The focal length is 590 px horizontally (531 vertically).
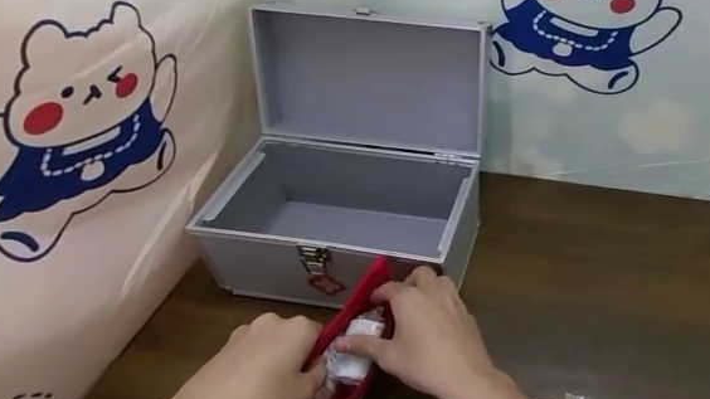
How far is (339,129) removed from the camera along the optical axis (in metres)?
0.73

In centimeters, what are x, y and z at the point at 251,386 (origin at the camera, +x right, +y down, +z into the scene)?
(-6.1, 13.1, 42.2)

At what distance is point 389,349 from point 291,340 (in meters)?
0.07

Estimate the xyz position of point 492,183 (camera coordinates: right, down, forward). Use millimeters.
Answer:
(191, -25, 828)

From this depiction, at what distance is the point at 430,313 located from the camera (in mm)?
452

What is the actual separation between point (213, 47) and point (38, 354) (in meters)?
0.33

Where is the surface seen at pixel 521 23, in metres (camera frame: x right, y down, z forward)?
(0.169, -0.205, 0.591)

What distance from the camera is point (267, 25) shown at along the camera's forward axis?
0.70 m

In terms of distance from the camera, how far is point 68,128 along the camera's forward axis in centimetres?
52.6

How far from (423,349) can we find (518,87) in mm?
374

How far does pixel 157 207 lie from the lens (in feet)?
2.19

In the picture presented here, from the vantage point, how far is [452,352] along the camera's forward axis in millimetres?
429

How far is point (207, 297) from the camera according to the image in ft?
2.32

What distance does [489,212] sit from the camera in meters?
0.80

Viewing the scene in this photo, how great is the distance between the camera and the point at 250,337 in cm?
44.8
